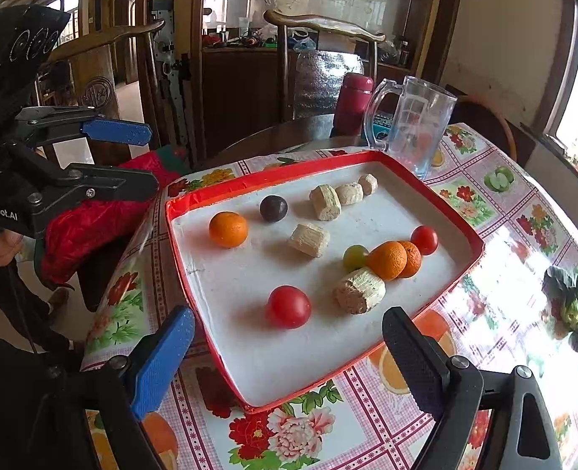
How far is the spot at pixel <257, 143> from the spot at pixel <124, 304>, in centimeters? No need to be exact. 36 centimeters.
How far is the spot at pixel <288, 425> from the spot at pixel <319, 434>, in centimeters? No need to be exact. 2 centimeters.
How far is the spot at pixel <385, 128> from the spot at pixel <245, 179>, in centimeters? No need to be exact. 30 centimeters.
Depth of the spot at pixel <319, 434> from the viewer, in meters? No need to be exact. 0.14 meters.
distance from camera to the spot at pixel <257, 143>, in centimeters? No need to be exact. 45 centimeters.
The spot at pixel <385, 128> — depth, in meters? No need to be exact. 0.42 meters.
